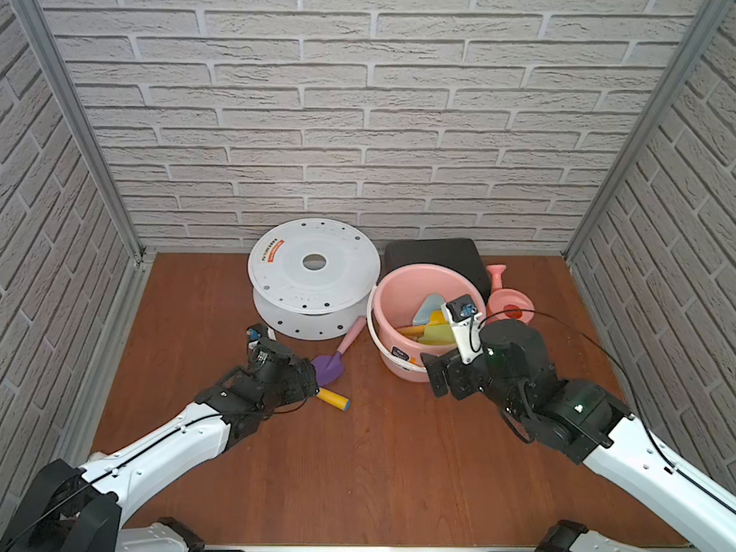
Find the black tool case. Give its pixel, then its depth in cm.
(466, 248), 117.7 cm
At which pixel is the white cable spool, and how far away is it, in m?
(310, 280), 1.046 m
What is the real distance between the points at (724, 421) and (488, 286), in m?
0.480
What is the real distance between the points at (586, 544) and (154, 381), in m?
0.838
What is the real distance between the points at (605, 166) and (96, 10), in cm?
110.6
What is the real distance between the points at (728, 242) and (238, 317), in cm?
96.1
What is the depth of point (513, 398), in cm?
55.7
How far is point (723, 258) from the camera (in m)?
0.780
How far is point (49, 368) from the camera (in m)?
0.894
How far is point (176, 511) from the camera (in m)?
0.821
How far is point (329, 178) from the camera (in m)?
1.092
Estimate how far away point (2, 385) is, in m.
0.762
